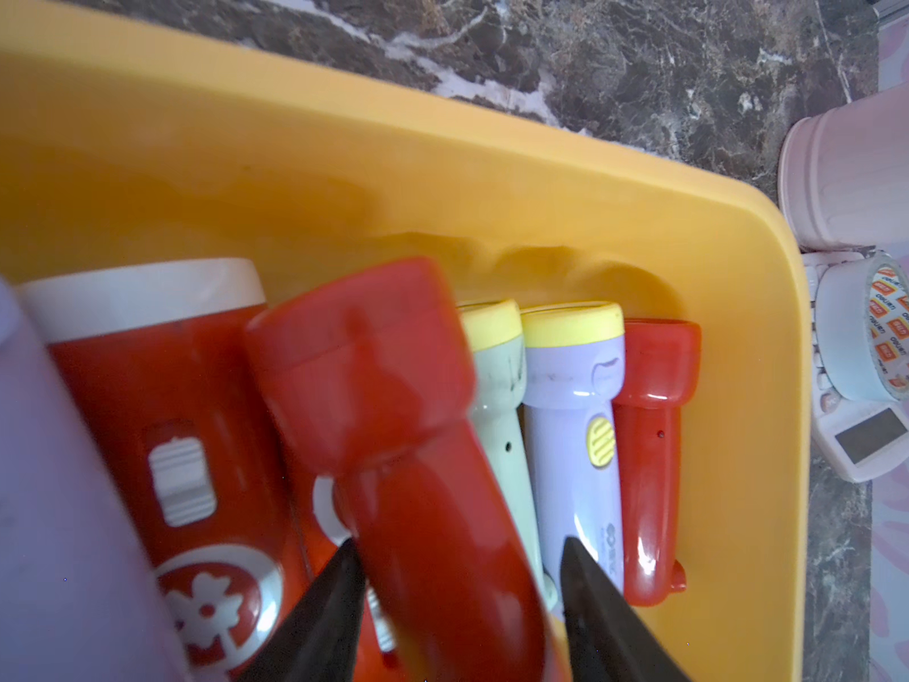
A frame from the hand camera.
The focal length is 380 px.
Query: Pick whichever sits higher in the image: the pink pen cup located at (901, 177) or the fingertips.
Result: the pink pen cup located at (901, 177)
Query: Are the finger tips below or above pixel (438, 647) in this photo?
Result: above
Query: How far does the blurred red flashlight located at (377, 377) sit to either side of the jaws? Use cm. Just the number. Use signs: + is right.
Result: -1.7
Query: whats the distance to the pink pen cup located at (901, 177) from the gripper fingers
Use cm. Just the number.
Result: 30.7
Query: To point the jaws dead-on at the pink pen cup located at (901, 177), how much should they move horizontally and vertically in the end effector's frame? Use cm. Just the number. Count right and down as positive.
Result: (24.8, -6.7)
